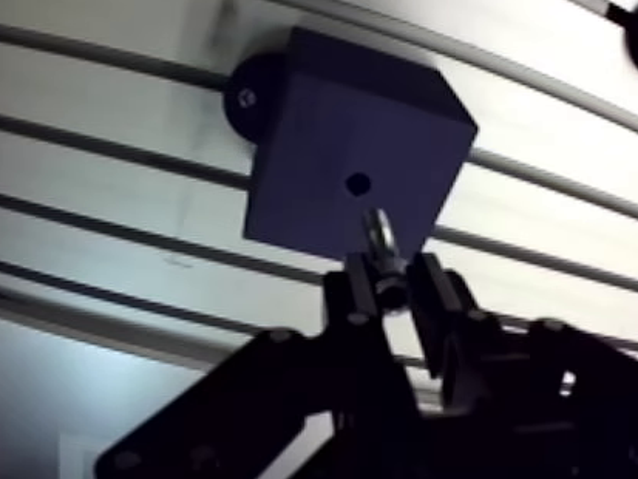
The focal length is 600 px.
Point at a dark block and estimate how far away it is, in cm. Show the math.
Location: (366, 146)
Edges: (270, 132), (451, 184)
Apparent size = √((451 − 270)² + (184 − 132)²) = 188 px
True size ≈ 7.5 cm
Depth = focal length × true size / apparent size = 600 × 7.5 / 188 = 23.9 cm
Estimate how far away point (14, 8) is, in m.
0.256
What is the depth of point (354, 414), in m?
0.099
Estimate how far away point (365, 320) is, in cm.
13.5
